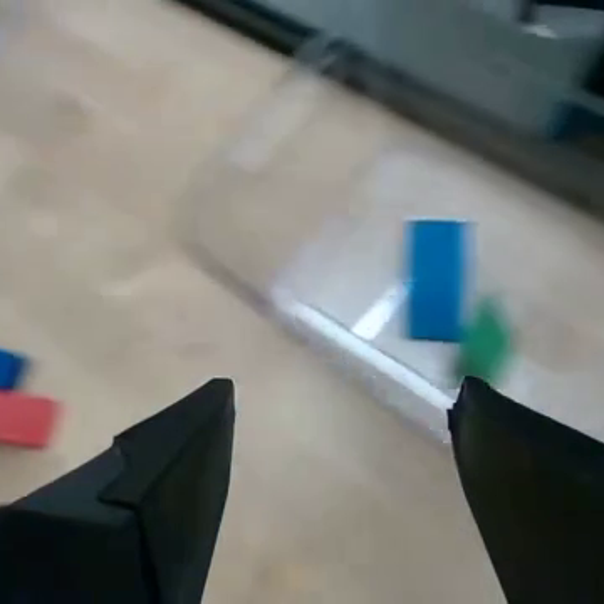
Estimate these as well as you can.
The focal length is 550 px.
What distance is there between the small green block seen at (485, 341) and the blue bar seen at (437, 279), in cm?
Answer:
4.3cm
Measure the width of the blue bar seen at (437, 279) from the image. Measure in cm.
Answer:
3.8cm
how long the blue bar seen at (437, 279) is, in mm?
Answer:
68mm
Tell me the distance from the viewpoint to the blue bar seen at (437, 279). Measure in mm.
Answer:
301mm
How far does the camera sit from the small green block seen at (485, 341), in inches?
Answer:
11.7in
